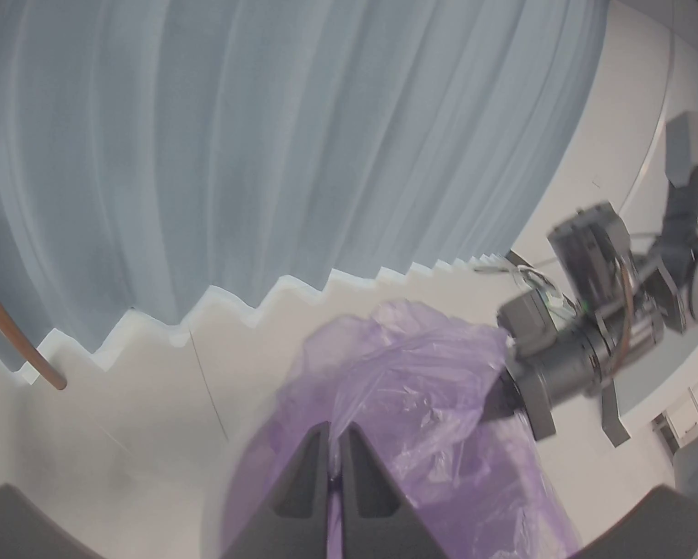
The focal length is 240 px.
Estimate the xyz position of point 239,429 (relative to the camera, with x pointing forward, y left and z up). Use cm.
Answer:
(33.8, 18.7, -25.9)

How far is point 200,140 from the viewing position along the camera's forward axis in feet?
1.018

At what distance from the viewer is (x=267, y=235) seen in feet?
1.437

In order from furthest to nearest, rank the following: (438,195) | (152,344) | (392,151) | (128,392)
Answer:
(438,195) > (392,151) > (152,344) > (128,392)

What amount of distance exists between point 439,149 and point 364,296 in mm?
490

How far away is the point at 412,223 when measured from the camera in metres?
0.764

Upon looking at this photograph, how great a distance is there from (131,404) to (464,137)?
40.36 inches

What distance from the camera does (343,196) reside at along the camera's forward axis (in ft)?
1.631

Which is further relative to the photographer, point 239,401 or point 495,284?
point 495,284

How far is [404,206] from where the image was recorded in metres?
0.651

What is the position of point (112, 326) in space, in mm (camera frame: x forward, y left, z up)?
(342, 482, -85)

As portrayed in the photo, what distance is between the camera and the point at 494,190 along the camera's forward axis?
0.936 m

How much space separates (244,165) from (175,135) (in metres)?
0.131

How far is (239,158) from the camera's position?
0.366m

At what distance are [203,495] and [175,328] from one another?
349mm

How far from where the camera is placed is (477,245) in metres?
1.200

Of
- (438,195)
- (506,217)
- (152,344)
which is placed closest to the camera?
(152,344)

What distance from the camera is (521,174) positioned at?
1.004 metres

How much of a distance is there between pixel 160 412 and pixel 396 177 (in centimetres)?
72.1

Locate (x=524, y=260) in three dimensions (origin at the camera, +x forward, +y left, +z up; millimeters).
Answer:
(1663, -1387, 175)

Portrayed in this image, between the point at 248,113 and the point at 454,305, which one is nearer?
the point at 248,113

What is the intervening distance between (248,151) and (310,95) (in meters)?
0.150

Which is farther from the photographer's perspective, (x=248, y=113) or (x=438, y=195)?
(x=438, y=195)
